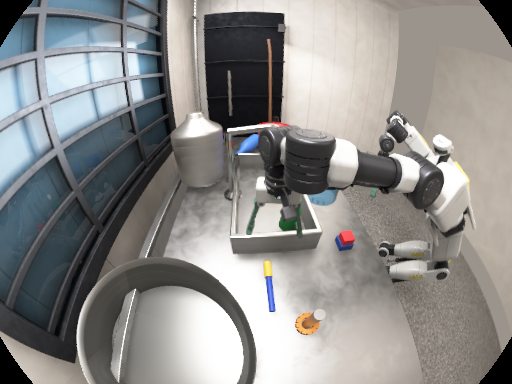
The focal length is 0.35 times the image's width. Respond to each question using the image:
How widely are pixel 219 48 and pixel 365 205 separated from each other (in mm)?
2619

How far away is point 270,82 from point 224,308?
1.539 meters

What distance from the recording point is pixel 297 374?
28.1 centimetres

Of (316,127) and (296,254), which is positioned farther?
(316,127)

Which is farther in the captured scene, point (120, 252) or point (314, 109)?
point (314, 109)

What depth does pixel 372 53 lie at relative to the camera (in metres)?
1.494

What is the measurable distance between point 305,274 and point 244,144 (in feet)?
3.141

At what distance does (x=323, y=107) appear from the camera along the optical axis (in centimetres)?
202.5

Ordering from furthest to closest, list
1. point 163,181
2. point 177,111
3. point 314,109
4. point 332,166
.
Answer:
point 314,109 → point 177,111 → point 163,181 → point 332,166

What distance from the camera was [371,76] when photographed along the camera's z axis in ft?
5.599

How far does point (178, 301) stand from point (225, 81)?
190.6cm

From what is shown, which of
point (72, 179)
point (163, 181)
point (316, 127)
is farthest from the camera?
point (316, 127)

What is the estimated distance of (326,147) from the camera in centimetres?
21.7

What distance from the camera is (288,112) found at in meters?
2.067

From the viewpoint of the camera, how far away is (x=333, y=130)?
87.57 inches

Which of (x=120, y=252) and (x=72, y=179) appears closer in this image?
(x=72, y=179)

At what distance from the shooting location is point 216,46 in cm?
135.3

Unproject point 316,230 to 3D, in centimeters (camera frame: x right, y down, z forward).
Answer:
(20.9, 13.3, 57.9)

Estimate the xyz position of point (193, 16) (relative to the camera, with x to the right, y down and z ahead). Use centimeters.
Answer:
(-63.7, -178.8, 108.5)

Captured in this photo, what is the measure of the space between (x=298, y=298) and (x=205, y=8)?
2620 millimetres

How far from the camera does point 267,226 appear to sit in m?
0.729

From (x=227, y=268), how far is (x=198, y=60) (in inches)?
84.42

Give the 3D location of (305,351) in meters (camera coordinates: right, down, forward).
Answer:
(0.137, 0.443, 0.337)
